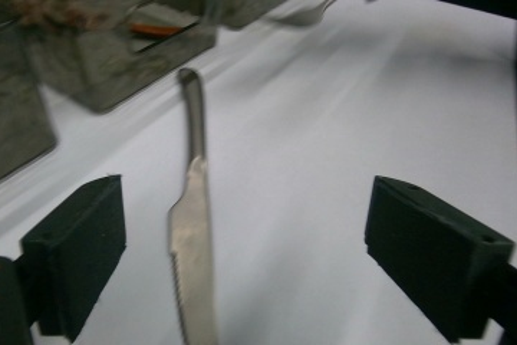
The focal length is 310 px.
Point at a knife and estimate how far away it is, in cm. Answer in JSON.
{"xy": [193, 237], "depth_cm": 15.9}
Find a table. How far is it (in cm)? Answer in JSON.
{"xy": [345, 108], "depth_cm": 25.0}
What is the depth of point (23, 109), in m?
0.16
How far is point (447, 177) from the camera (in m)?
0.21
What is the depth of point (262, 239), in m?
0.16
